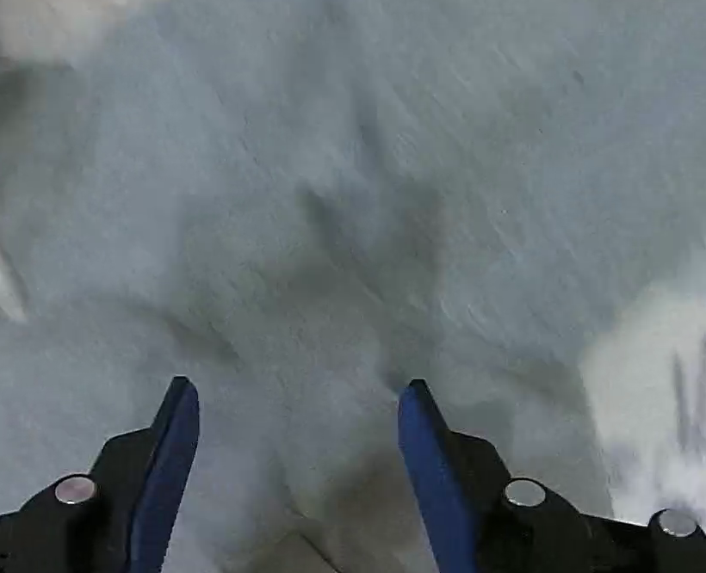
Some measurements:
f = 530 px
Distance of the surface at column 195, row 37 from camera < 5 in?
no
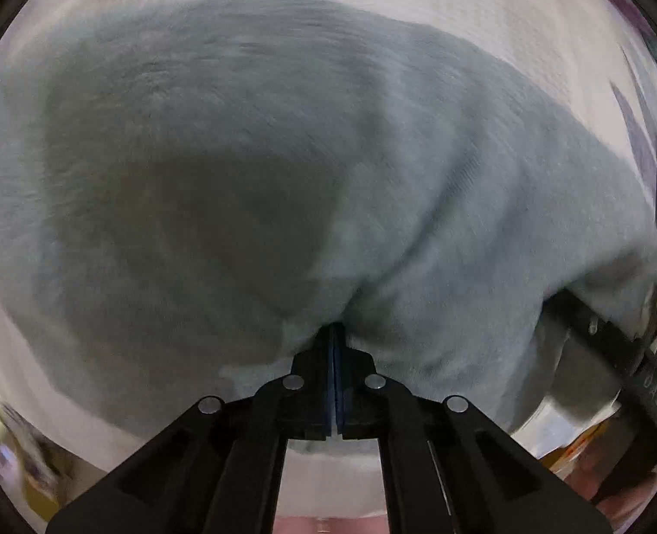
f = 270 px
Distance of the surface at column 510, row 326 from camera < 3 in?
no
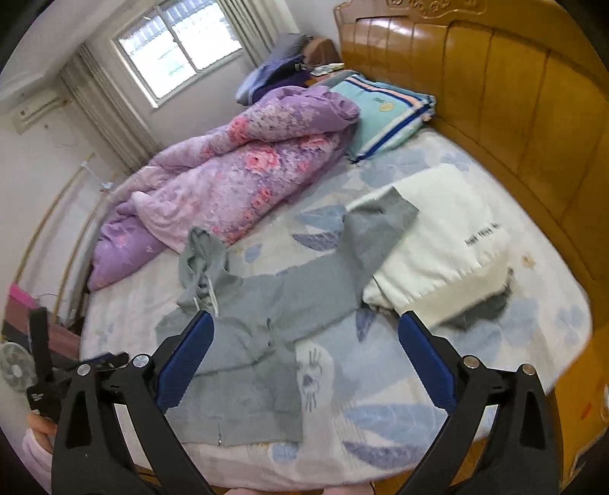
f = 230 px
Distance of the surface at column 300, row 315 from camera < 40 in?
yes
